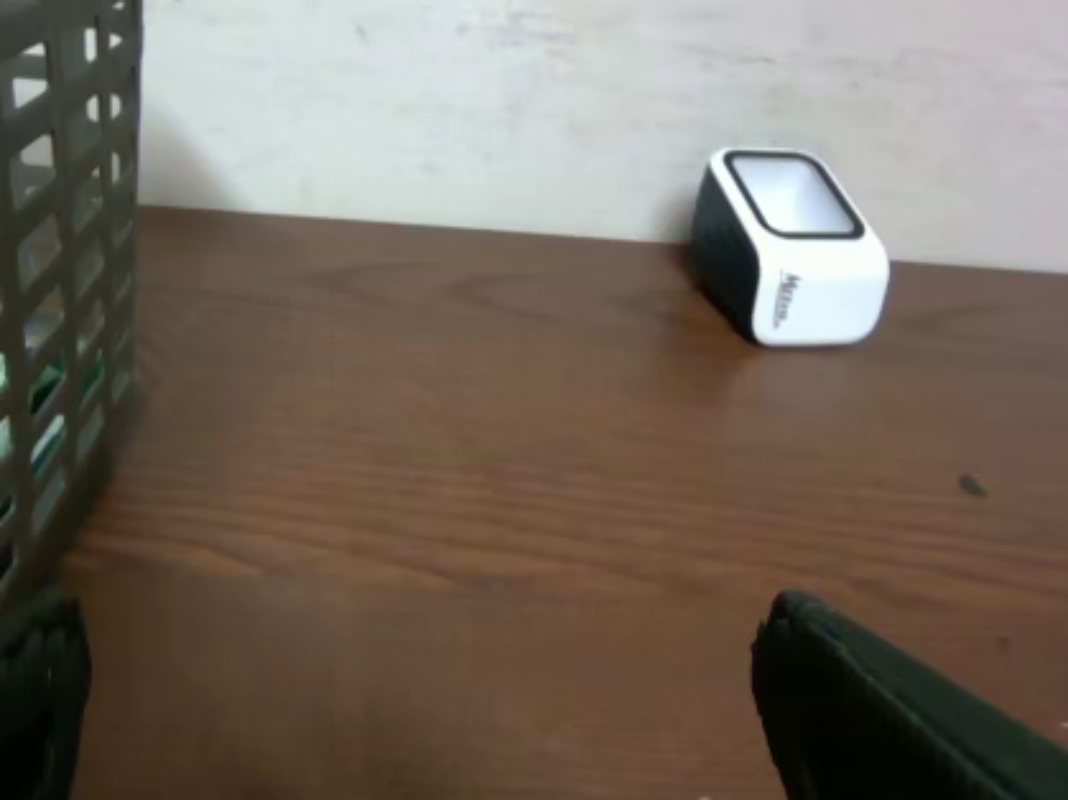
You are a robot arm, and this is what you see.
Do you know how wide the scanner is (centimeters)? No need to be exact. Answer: 12 centimetres.
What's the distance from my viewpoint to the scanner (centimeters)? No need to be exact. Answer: 48 centimetres.
